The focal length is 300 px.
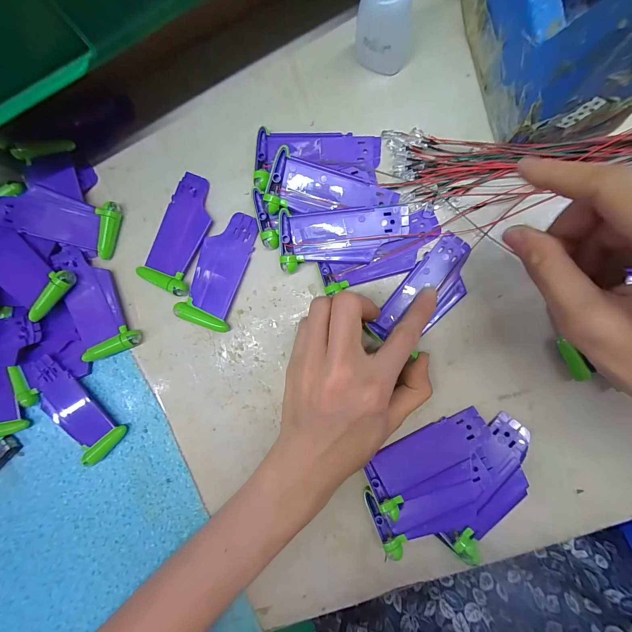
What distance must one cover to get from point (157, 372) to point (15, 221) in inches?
6.29

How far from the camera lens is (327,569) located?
22.4 cm

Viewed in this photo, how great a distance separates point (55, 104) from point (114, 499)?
304mm

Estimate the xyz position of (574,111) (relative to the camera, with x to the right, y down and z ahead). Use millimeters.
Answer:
(147, -116, 169)

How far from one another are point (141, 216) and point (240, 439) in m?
0.197

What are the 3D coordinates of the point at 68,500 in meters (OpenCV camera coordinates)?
(-0.205, 0.153, 0.246)

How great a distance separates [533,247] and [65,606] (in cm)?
43.2

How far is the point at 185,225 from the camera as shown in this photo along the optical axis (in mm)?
231

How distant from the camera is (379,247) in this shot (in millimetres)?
211

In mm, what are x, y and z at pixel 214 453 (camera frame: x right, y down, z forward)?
(-80, 109, 235)

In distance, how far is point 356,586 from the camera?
22.1 cm

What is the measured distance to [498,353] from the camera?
20.8 centimetres

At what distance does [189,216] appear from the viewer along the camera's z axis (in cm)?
23.1

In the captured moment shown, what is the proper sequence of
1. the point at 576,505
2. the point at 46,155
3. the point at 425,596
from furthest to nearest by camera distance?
the point at 425,596, the point at 46,155, the point at 576,505

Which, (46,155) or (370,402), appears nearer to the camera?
(370,402)

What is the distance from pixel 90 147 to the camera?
237 mm

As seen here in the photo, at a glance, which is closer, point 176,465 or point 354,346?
point 354,346

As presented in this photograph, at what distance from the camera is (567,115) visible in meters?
0.170

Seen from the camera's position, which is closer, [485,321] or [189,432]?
[485,321]

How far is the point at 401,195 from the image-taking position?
0.691 feet

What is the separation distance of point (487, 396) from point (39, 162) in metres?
0.381

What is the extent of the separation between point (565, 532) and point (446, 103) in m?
0.308

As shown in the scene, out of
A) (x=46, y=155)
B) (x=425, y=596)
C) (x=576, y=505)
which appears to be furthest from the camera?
(x=425, y=596)
